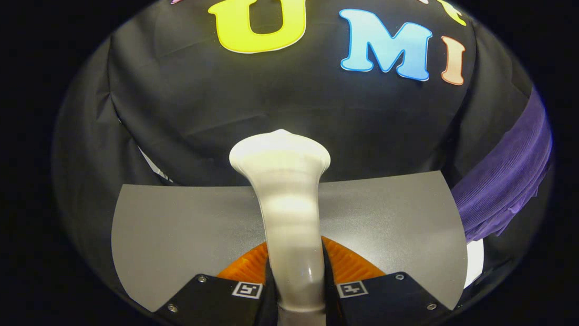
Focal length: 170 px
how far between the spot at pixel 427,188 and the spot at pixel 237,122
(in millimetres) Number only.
595

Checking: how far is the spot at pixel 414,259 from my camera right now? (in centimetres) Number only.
12.6

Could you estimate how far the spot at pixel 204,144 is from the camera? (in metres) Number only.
0.629

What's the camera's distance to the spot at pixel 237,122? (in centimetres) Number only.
58.6

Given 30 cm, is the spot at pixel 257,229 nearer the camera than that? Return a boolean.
true

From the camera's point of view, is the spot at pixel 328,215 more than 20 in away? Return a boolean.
false

